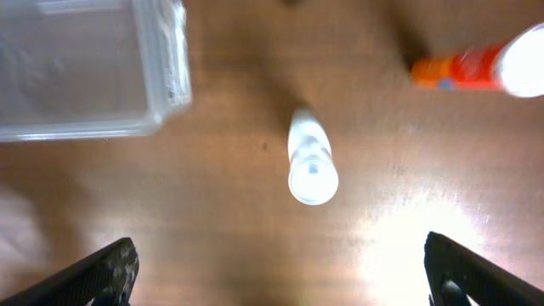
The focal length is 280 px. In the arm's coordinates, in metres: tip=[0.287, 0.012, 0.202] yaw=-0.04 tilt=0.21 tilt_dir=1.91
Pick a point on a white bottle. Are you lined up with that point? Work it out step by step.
White bottle: at (312, 172)
Where the gripper would land: (286, 139)
Offset right in the picture: about 0.020 m
Offset up in the picture: about 0.004 m
Picture right, in the arm's axes = (cos(yaw), sin(yaw)) = (cos(-0.04), sin(-0.04)) = (0.999, -0.040)
Picture up, in the arm's axes = (-sin(yaw), cos(yaw)) = (0.040, 0.999)
Move = offset right * picture right + offset up * picture up = 0.020 * (0.999, -0.040) + 0.004 * (0.040, 0.999) = (0.020, 0.003) m
Goal = tip + move = (0.287, 0.012) + (0.020, 0.003) = (0.307, 0.015) m
Distance to move = sqrt(0.020^2 + 0.003^2) = 0.02022 m
Lined up (within 0.02 m)? 0.02022 >= 0.02, so no
